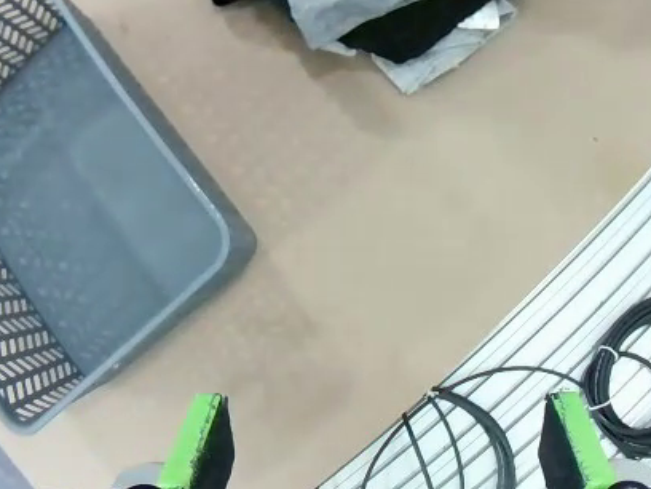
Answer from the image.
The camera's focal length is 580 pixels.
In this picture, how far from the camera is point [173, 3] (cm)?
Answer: ~47 centimetres
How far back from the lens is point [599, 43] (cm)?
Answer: ~43 centimetres
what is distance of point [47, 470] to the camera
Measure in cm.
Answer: ~48 centimetres
